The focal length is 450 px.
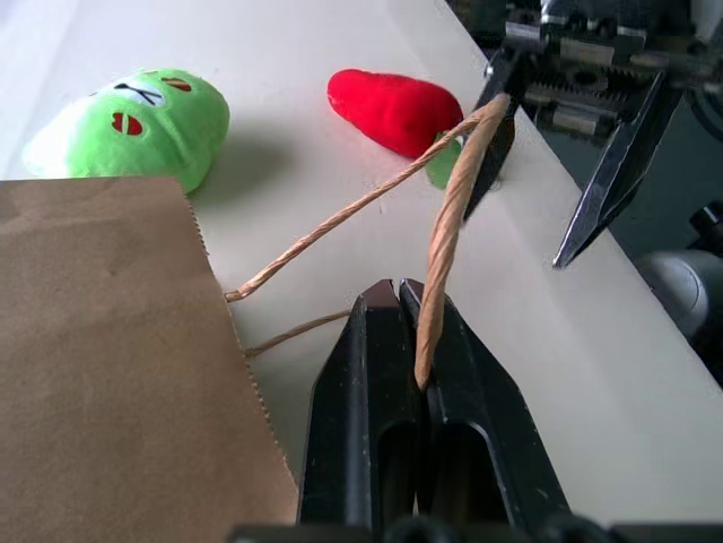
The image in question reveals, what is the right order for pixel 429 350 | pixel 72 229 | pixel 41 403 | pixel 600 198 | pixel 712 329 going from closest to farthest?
1. pixel 429 350
2. pixel 41 403
3. pixel 72 229
4. pixel 600 198
5. pixel 712 329

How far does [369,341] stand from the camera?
0.069m

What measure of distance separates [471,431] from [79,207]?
12.6 cm

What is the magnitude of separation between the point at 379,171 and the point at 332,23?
177 millimetres

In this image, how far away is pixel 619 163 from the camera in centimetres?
16.5

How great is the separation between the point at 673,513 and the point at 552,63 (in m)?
0.177

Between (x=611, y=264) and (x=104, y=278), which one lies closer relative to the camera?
(x=104, y=278)

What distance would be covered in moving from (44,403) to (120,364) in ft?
0.051

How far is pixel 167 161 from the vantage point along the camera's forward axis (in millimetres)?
213

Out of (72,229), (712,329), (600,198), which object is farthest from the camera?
(712,329)

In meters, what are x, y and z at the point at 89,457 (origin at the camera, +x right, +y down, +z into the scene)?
(-0.053, 0.036, 0.086)

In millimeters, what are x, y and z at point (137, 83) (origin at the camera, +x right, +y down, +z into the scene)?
(-108, -92, 212)

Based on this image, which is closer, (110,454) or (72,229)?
(110,454)

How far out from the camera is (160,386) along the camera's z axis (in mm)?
96

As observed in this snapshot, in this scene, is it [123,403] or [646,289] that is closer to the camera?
[123,403]

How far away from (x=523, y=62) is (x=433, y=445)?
186mm

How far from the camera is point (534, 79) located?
0.662 feet

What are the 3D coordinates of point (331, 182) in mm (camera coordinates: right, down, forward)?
(-17, -51, 250)

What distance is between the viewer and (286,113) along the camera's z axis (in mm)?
286

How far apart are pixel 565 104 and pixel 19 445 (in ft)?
0.723

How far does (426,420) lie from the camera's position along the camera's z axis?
62 millimetres

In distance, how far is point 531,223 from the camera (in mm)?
210

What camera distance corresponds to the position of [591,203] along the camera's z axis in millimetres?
180
